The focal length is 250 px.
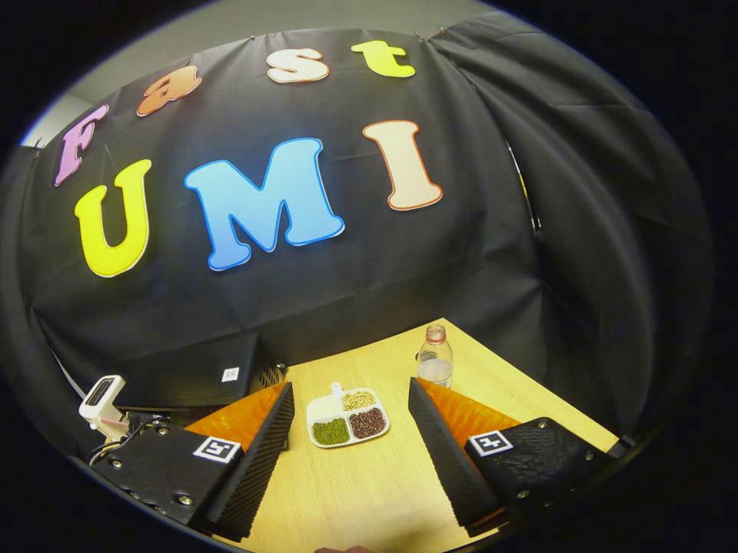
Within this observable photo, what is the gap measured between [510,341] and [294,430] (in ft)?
2.500

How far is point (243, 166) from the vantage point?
464 millimetres

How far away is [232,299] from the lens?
530 millimetres

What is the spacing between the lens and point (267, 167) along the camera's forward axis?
0.482 m

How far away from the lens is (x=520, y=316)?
751 mm

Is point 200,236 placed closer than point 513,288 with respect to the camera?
Yes

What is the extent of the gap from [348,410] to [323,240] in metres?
0.434

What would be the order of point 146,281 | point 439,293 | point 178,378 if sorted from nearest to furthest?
point 178,378 < point 146,281 < point 439,293

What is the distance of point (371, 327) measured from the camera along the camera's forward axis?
0.667 meters

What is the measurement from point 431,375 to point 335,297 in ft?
1.093

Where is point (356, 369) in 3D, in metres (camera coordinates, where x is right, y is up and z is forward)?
(-0.029, -0.272, 0.599)

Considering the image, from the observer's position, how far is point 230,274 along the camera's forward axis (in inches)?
20.30

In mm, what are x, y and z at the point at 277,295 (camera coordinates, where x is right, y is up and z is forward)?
(-221, -51, 565)

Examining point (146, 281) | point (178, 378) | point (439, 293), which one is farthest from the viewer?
point (439, 293)

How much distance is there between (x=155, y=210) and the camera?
41.0cm

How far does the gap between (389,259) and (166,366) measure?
2.037ft

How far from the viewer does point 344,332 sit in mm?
646

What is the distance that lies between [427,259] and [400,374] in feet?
1.134

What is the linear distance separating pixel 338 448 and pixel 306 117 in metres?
0.833

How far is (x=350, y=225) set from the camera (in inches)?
22.74

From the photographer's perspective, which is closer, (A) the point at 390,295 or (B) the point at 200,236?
(B) the point at 200,236

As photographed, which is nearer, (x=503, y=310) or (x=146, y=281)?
(x=146, y=281)

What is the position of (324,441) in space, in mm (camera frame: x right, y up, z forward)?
(-74, -350, 360)
